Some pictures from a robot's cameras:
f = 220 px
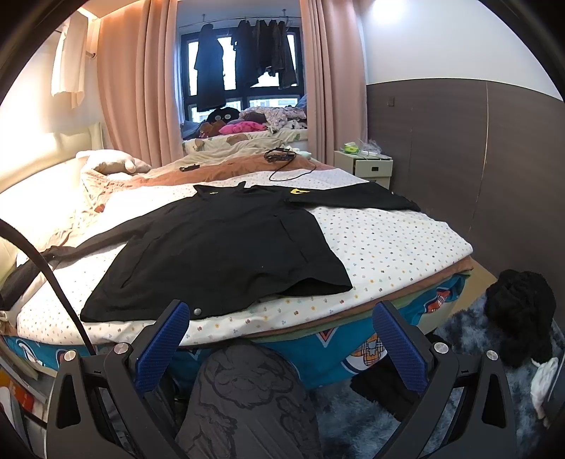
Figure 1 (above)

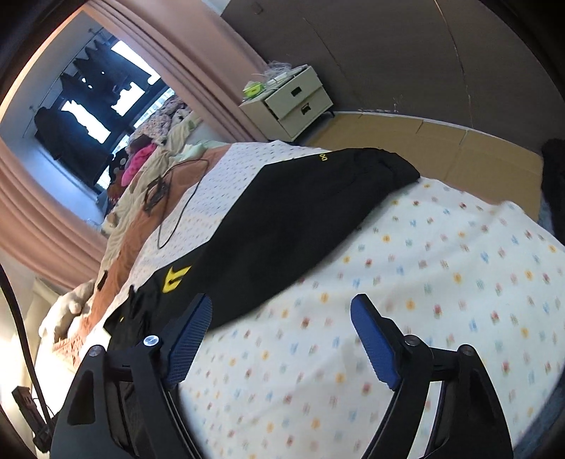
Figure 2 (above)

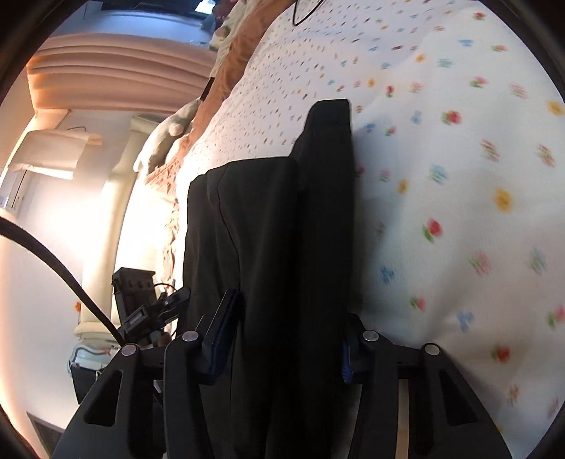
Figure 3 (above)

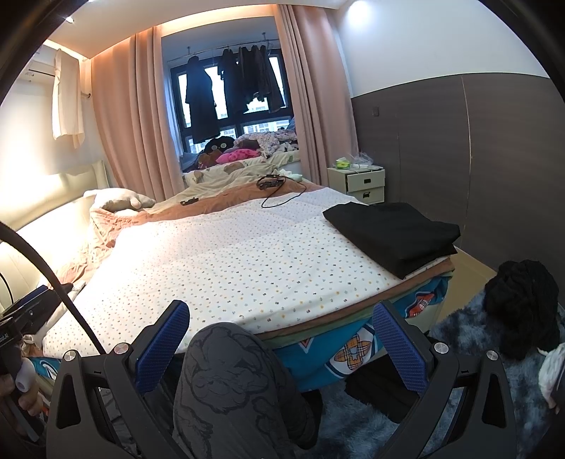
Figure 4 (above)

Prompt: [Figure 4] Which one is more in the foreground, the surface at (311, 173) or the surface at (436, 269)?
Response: the surface at (436, 269)

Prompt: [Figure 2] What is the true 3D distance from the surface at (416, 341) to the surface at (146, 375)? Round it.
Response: 10cm

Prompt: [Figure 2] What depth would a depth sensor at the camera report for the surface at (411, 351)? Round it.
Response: 6cm

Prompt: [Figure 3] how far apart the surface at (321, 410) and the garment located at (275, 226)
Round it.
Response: 9cm

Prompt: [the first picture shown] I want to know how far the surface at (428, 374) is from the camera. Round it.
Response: 5cm

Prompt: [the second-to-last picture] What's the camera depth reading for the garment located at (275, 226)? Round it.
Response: 11cm

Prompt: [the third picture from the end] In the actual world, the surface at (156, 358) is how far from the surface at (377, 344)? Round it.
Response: 9cm

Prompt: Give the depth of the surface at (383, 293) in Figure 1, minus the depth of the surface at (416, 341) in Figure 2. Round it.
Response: 27cm

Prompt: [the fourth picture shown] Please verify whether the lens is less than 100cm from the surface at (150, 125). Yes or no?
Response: no

